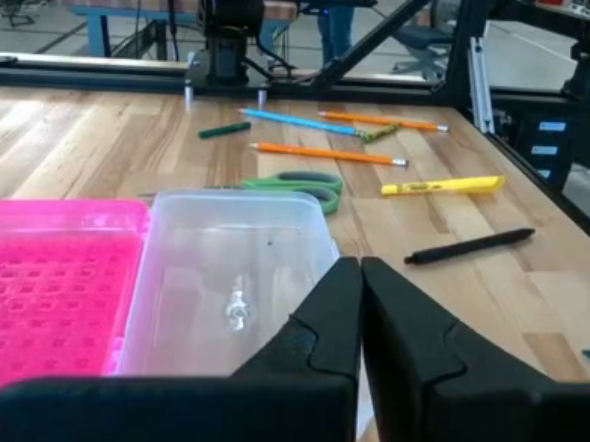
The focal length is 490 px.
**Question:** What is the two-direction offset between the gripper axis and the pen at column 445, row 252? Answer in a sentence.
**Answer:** The gripper should go 9.6 cm right and 13.0 cm down.

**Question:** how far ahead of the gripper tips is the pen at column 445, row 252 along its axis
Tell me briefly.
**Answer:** 28.1 cm from the fingertips.

